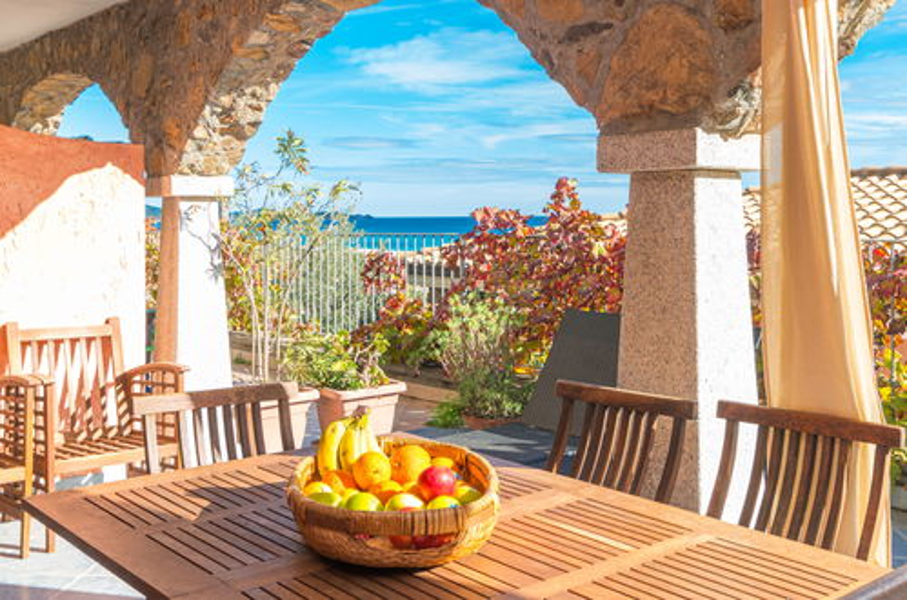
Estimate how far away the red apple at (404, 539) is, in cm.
145.3
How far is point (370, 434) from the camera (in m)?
1.792
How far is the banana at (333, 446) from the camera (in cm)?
175.9
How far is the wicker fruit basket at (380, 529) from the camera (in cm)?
146.3
